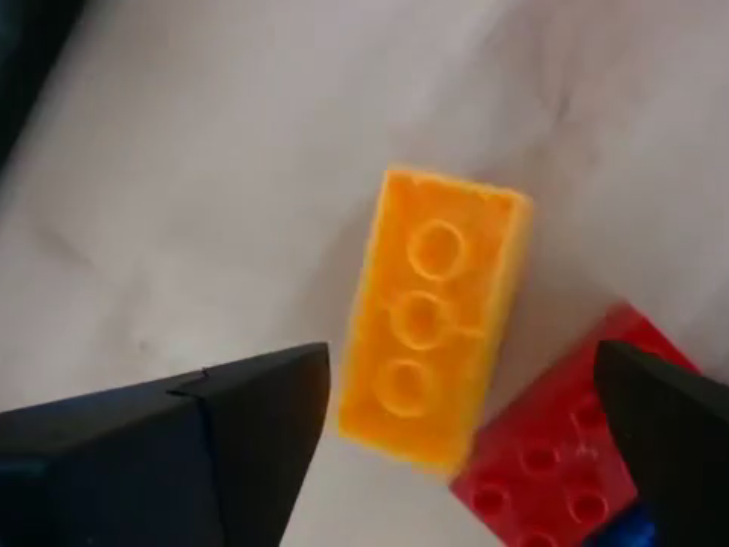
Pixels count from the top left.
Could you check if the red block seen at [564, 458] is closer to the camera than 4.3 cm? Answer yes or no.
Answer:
No.
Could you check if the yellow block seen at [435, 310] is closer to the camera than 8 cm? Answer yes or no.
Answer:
No.
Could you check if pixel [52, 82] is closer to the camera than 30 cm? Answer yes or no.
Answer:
Yes.
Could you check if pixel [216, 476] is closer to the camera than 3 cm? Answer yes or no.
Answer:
No.
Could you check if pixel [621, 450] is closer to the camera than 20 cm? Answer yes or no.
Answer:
Yes.
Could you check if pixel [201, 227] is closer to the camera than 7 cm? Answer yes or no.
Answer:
No.
